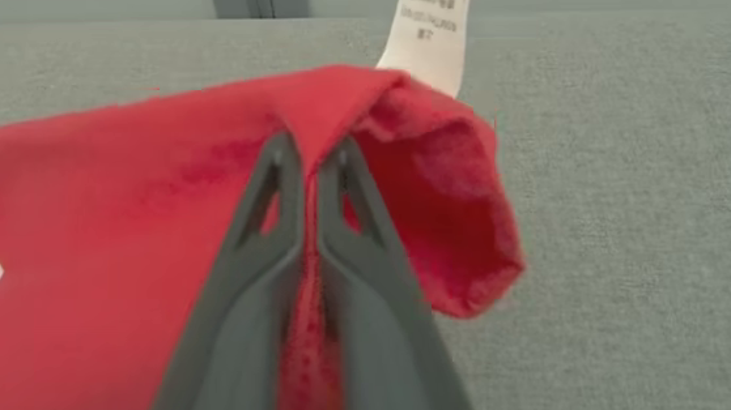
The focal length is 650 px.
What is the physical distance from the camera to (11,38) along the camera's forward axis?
14.71 inches

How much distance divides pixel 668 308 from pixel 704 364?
2.3 centimetres

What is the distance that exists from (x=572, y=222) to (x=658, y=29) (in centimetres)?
15.8

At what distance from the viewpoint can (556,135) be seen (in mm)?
326

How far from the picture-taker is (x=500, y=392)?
257 mm

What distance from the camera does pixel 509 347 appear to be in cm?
26.6

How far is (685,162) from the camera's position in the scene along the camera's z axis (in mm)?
319

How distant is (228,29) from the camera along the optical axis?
38.3cm

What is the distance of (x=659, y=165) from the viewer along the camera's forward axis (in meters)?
0.318

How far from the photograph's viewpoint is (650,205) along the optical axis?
305mm

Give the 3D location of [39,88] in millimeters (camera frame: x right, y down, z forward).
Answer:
(-185, -65, 343)

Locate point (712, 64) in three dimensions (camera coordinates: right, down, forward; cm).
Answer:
(18.5, -7.6, 36.1)

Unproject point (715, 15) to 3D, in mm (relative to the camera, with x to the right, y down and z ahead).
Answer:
(207, -113, 394)

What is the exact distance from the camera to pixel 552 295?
0.914 ft
